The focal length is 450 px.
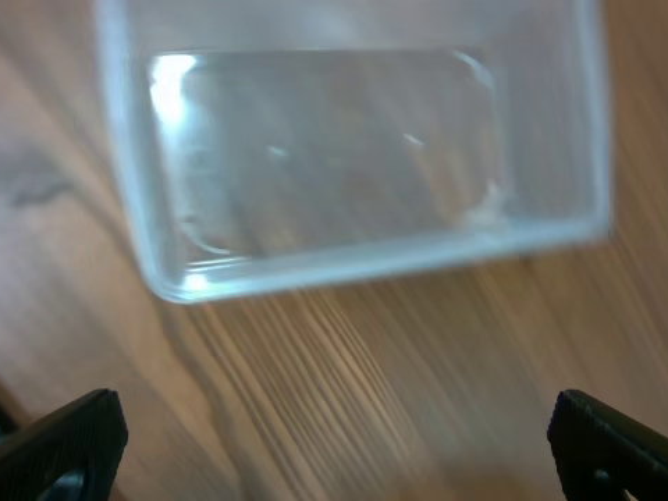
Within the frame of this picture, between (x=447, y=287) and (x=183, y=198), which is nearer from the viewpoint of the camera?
(x=183, y=198)

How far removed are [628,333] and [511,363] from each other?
14.3cm

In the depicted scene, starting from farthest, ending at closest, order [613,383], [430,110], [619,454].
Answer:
[613,383] → [430,110] → [619,454]

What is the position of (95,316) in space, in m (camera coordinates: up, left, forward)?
(-0.047, 0.170, 0.323)

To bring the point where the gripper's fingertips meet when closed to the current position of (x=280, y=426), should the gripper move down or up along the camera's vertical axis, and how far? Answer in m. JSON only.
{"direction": "down", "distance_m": 0.107}

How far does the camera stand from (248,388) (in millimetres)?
353

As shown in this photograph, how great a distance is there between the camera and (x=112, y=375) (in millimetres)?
327

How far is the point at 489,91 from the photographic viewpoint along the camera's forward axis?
404 mm

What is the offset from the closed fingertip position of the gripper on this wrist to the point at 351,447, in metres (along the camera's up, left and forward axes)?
(-0.131, -0.014, 0.282)

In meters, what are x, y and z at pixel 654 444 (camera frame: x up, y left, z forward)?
(-0.030, -0.049, 0.068)

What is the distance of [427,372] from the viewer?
394 millimetres

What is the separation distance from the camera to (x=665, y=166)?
18.19 inches

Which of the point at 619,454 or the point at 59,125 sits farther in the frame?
the point at 59,125

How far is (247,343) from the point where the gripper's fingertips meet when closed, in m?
0.268

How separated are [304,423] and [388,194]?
0.659 ft

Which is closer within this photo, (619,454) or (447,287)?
(619,454)

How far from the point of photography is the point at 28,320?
0.312 meters

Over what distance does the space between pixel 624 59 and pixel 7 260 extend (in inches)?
22.31

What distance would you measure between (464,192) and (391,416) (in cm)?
20.5

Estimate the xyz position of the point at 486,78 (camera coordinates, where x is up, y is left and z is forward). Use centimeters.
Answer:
(15.4, -13.7, 40.2)

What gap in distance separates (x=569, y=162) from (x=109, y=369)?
0.437 m

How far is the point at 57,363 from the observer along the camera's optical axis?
0.318 m

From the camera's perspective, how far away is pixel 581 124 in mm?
432

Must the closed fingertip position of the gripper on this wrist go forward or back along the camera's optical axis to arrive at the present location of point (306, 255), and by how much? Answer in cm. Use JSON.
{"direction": "forward", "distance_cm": 26.7}

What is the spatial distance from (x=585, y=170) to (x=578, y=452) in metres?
0.418

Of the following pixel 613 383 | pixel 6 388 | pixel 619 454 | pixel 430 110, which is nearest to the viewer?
pixel 619 454

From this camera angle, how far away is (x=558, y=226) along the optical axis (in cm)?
42.7
